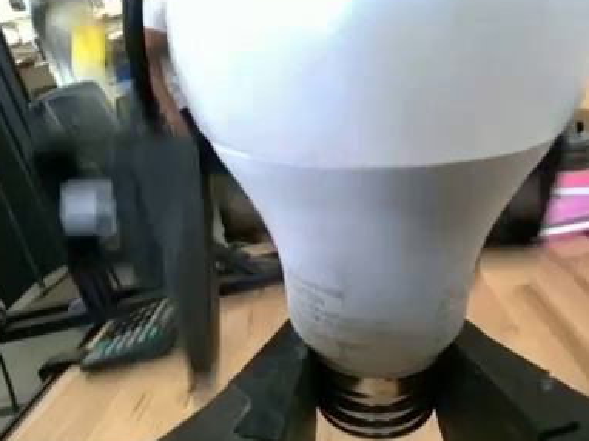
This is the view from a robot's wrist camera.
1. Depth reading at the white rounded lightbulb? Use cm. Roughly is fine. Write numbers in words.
Five centimetres.
